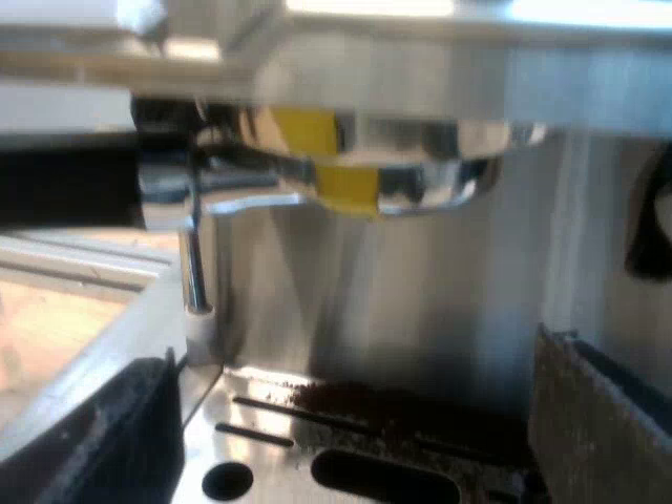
Operator: What is the true 3D distance from the drip tray at pixel 273,420 to the metal holder at pixel 357,179, in m?
Robot: 0.154
Operator: Which is further into the scene, the metal holder at pixel 357,179 or the drip tray at pixel 273,420?
Robot: drip tray
Operator: Check which of the point at 611,41 and the point at 84,143 is farther from the camera.
Robot: point at 84,143
Operator: How distant is the point at 222,439 from the point at 84,143, in m?
Robot: 0.146
Operator: How far is the point at 570,358 from the point at 611,41, in m?
Robot: 0.045
Operator: If I'm looking through this camera, how far away is the point at 306,330, in m?
Robot: 0.273
Operator: Estimate the distance between the camera and the point at 222,439. Use m.
Robot: 0.260
